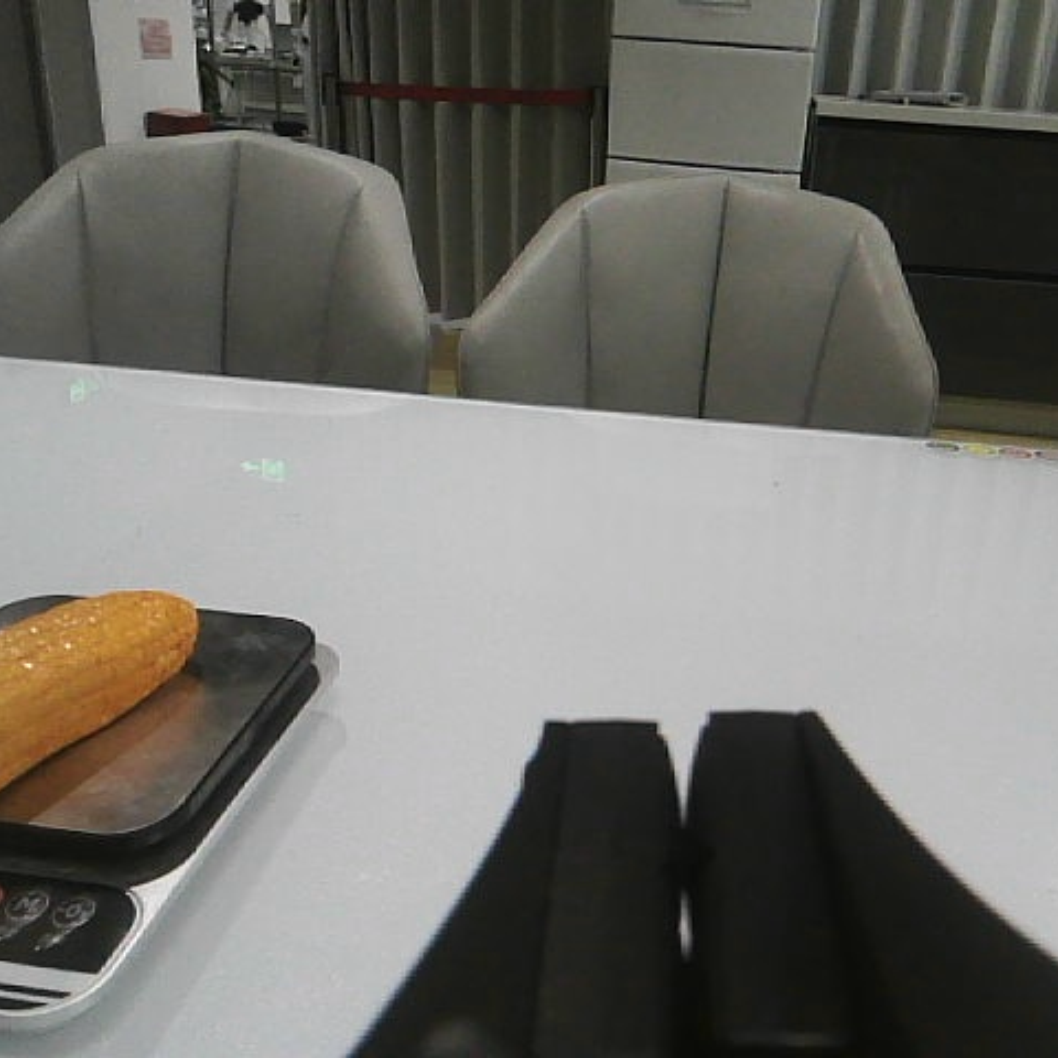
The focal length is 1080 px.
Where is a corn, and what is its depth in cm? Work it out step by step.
Pixel: (73, 666)
Opposite edges: (24, 622), (90, 732)
Size in pixels = √((90 − 24)² + (732 − 622)²) = 128 px
Physical size ≈ 4.3 cm
Distance from the camera = focal length × physical size / size in pixels = 1080 × 4.3 / 128 = 36.3 cm
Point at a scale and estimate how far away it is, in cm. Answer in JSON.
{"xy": [78, 854], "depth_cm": 33.6}
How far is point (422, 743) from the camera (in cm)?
44.4
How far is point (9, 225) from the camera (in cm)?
109.6
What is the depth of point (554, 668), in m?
0.507
